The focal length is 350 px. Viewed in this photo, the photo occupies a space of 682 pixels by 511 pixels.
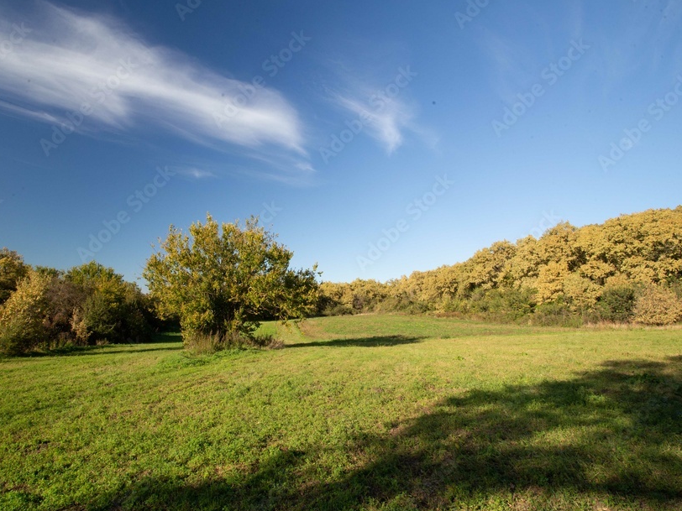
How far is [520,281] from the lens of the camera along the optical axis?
5500 cm

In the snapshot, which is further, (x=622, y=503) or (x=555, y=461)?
(x=555, y=461)

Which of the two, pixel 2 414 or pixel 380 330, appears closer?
pixel 2 414

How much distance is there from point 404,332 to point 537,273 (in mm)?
26686

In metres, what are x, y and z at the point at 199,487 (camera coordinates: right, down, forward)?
(-2.04, 3.31, 4.83)

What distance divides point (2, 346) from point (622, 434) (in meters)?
27.2

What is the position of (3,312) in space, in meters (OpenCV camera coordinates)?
(-20.80, 3.55, 19.53)

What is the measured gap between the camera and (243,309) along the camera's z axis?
64.5 ft

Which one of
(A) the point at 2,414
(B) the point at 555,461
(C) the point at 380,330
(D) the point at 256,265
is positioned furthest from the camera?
(C) the point at 380,330

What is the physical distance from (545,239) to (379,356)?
145 feet

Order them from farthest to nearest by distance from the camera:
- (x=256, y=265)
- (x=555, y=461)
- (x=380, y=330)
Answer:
(x=380, y=330)
(x=256, y=265)
(x=555, y=461)

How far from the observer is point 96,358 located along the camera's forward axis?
58.4 feet

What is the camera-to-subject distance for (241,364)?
14.6 meters

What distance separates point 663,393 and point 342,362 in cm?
968

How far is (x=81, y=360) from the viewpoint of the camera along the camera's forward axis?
17.0m

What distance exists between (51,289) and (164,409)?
3042 cm

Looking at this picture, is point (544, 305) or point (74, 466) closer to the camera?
point (74, 466)

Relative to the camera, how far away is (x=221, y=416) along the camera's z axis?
7.73 meters

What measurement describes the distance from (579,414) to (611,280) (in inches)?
1618

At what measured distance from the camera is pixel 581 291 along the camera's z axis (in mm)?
42703

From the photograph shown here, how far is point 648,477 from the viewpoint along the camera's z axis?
538cm

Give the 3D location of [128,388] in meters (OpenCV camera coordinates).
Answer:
(-6.61, 4.13, 10.20)

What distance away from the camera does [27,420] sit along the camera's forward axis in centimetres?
716
